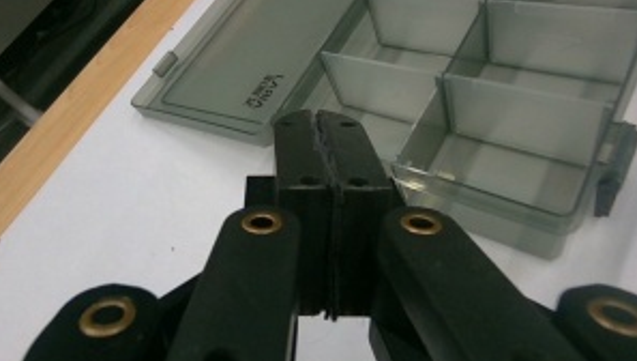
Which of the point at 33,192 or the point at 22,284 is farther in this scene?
the point at 33,192

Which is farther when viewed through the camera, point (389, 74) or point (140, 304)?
point (389, 74)

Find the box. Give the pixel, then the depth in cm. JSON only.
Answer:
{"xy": [494, 31], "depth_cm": 23.0}

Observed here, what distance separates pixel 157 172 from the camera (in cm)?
28.4

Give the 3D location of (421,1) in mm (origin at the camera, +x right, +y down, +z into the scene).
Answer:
(51, -90, 237)

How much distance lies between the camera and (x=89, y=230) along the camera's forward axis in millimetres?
276

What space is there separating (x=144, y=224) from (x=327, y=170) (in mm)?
203

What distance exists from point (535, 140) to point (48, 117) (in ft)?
1.241

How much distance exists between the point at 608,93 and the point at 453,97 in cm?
7.3

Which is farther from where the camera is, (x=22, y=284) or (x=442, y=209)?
(x=22, y=284)

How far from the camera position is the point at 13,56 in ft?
5.627

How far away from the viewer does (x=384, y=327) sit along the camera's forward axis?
8.5 cm

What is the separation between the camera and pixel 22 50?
1.739 meters

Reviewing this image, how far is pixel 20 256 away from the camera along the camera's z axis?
28.1 centimetres

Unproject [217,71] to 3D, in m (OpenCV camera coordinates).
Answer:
(-0.066, -0.071, 0.298)

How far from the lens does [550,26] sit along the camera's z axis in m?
0.213

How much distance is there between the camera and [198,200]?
0.263 m

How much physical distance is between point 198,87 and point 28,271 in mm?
155
